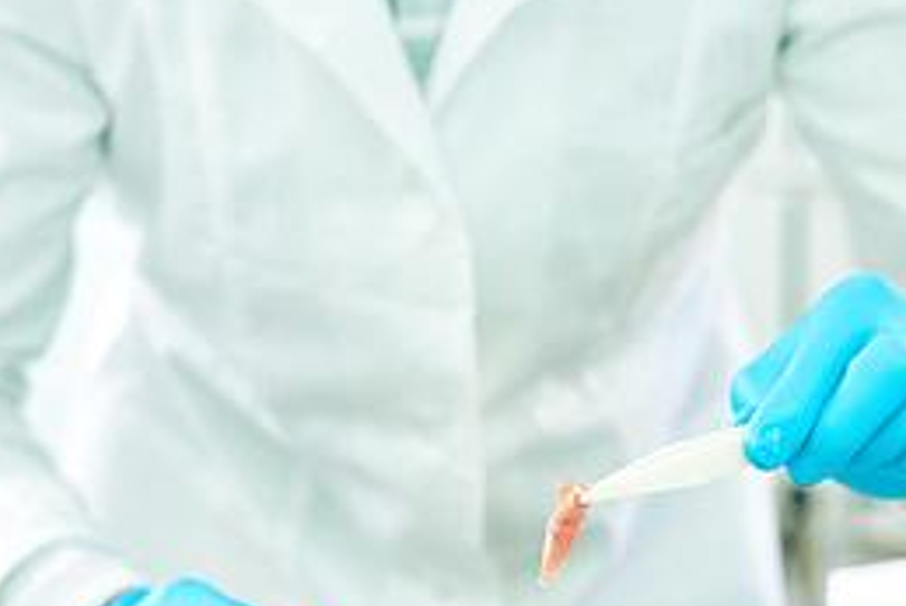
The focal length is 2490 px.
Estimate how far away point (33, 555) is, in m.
0.958
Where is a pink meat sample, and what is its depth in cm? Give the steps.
Pixel: (564, 527)
Edges: (547, 586), (578, 481)
Apparent span = √((578 − 547)² + (586 − 481)²) = 109 px
Real span ≈ 3.8 cm
Depth = focal length × real span / apparent span = 2490 × 3.8 / 109 = 86.8 cm
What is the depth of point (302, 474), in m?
1.088
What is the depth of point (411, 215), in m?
0.996
